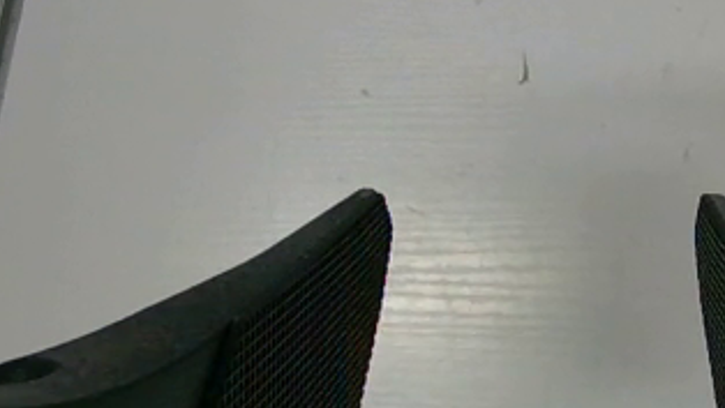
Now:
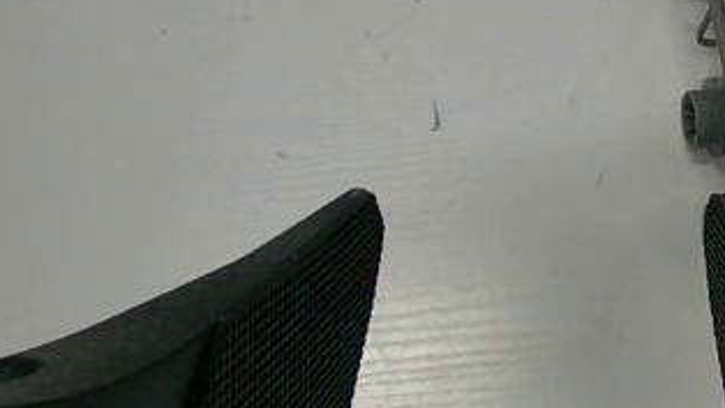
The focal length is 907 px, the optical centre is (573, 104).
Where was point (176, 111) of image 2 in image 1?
[263, 35]
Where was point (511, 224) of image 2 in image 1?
[591, 189]
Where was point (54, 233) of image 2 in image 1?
[133, 146]
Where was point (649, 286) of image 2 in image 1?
out of view
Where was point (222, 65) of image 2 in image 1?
out of view
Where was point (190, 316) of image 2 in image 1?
on the gripper
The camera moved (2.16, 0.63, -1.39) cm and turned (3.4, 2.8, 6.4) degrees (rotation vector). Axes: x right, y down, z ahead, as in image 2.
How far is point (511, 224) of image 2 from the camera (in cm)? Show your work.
Same point in image 1: (591, 189)
Lens distortion: small
Without the rotation = (591, 189) rotated by (-3.4, -2.8, -6.4) degrees = (559, 243)
Parallax in x = 559 - 511 = 48 px
Pixels from centre = 559 - 573 = -14 px
Depth = (focal length × move right - pixels from centre × move ahead) / parallax = (907 × 2.16 - (-14) × (-1.39)) / 48 = (1959.12 - 19.46) / 48 = 1939.66 / 48 = 40.4 cm
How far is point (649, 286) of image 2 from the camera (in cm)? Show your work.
Same point in image 1: out of view, so can't triangulate
Estimated depth ≈ 39.2 cm
